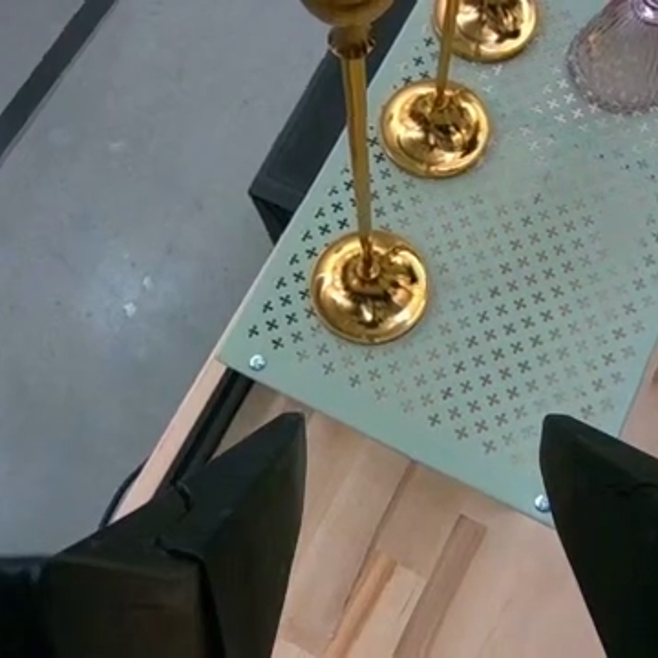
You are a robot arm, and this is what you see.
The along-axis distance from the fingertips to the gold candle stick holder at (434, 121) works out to 27 cm.
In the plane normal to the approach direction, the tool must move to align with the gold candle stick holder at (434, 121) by 3 cm to the right and 5 cm up.
